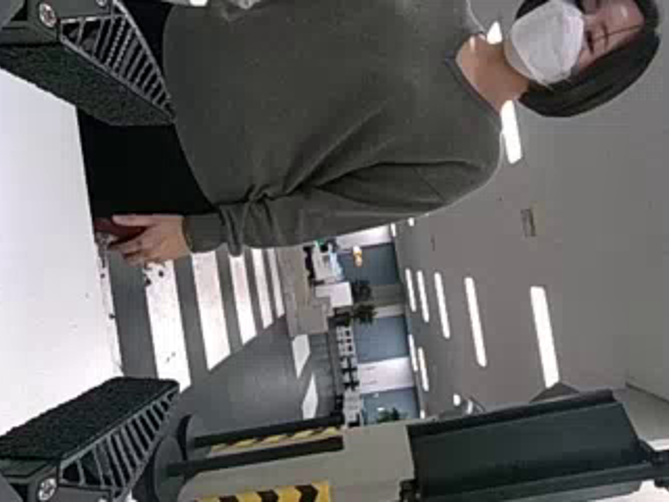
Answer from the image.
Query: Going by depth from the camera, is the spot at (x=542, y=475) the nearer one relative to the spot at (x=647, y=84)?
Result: yes
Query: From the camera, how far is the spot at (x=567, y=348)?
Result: approximately 3.62 m
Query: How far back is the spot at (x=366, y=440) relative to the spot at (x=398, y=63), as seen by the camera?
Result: approximately 1.92 m
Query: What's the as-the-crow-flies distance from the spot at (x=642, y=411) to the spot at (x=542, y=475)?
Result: approximately 1.44 m
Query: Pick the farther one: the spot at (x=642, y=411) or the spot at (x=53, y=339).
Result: the spot at (x=642, y=411)
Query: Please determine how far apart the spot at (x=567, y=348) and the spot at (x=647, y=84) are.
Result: approximately 2.14 m
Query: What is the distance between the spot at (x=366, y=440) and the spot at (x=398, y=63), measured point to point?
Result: approximately 2.39 m
